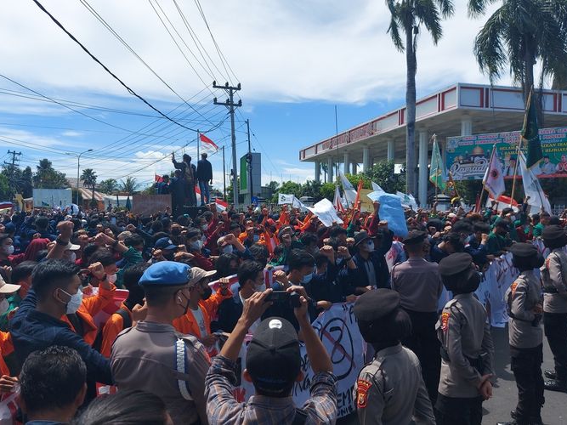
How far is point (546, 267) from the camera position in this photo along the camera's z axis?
5.53m

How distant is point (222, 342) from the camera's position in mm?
3527

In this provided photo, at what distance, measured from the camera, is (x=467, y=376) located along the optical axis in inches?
127

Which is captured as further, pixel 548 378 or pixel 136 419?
pixel 548 378

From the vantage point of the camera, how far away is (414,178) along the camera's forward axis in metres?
23.6

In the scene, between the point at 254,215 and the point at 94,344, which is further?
the point at 254,215

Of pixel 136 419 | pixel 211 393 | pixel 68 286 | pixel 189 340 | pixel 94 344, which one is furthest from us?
pixel 94 344

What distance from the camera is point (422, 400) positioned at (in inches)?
109

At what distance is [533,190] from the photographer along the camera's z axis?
1250cm

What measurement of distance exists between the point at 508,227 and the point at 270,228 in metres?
4.88

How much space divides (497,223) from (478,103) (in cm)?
1940

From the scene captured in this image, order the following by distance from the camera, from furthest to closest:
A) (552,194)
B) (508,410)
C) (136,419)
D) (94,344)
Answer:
(552,194) → (508,410) → (94,344) → (136,419)

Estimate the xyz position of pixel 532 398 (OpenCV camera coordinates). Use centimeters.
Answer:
(238, 177, 429)

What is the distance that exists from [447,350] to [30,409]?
2.70m

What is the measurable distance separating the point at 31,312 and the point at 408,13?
965 inches

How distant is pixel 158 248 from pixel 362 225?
5253 mm

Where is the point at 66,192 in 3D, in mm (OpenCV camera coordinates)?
(-20166, -1858, 41932)

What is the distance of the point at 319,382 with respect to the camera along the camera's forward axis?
1.90 metres

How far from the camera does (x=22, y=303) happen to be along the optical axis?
9.82 ft

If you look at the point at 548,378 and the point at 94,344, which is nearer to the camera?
the point at 94,344

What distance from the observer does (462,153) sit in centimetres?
2511

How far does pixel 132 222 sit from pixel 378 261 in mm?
8192

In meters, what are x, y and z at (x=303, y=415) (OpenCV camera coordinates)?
(0.08, 0.77, 1.72)
